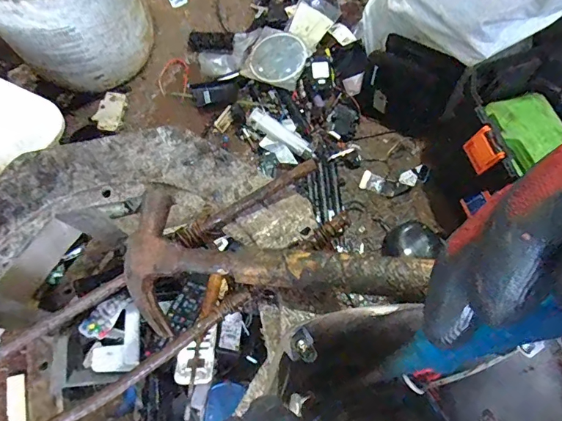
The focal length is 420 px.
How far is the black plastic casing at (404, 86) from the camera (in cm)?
77.8
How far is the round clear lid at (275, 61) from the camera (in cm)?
86.1
